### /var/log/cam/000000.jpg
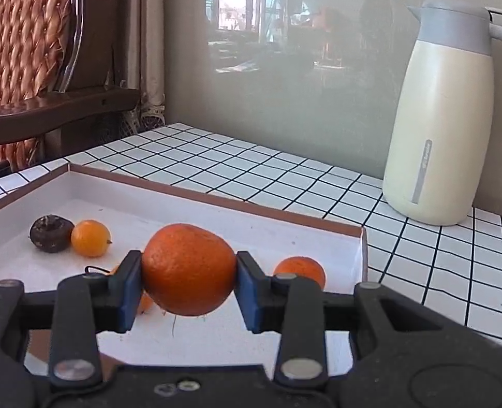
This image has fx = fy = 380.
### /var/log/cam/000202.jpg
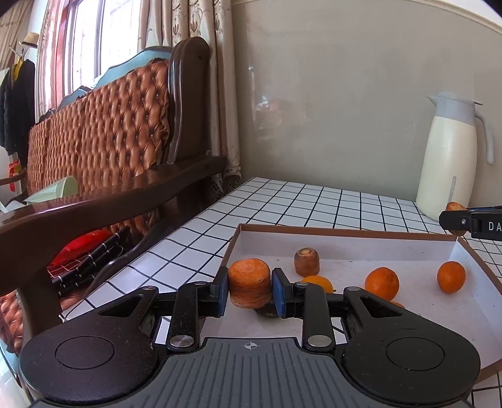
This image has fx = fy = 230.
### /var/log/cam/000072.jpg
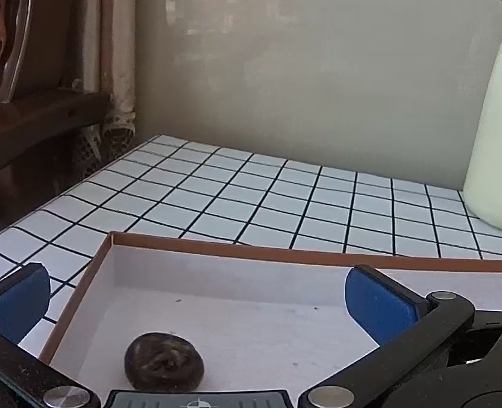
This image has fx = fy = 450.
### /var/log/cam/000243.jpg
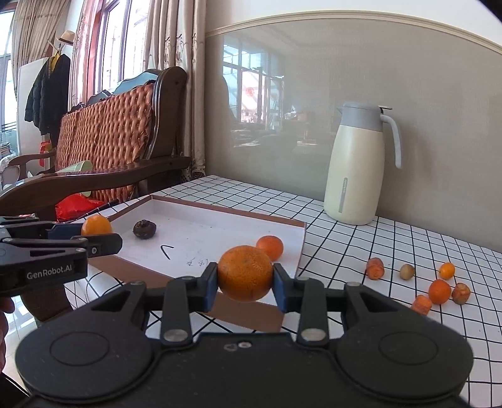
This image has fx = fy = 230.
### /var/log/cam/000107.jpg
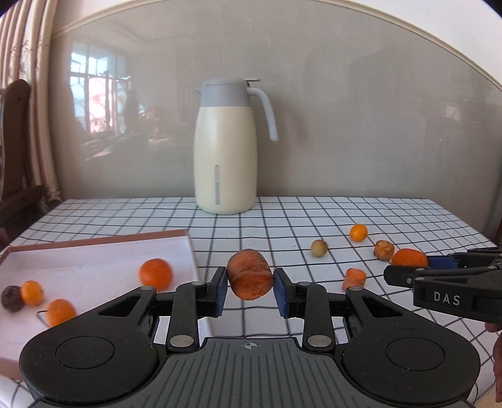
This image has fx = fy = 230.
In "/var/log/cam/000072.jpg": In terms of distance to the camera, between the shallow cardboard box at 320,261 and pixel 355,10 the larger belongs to pixel 355,10.
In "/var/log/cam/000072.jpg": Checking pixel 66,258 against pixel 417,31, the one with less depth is pixel 66,258.
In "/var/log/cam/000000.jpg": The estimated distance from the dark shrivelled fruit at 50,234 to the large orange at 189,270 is 10 inches.
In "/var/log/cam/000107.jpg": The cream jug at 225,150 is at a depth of 17 inches.
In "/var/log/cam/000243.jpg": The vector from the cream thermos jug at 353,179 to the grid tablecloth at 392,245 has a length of 6 inches.
